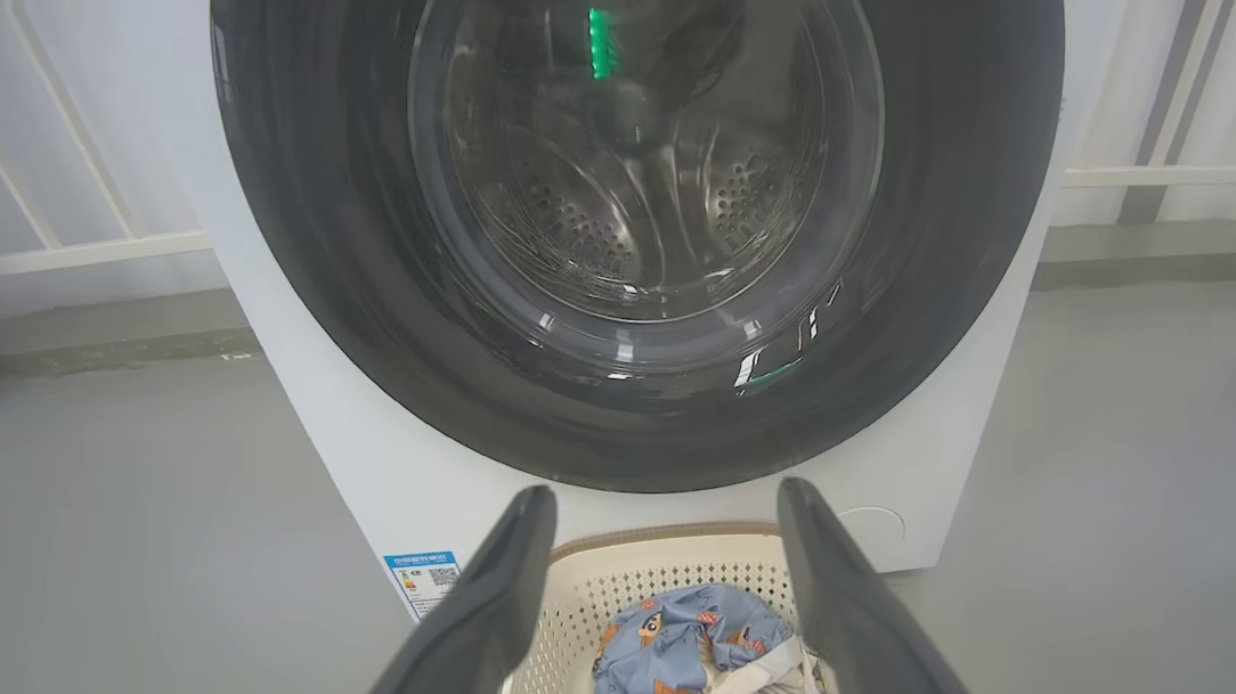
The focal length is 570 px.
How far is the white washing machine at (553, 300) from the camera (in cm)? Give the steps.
Physical size ≈ 55.7 cm
Opposite edges: (241, 300), (1023, 300)
Size in pixels = 1023 - 241 = 782 px
Depth = focal length * physical size / size in pixels = 570 * 55.7 / 782 = 40.6 cm
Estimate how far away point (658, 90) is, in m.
0.372
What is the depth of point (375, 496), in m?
0.473
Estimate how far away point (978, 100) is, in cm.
31.6
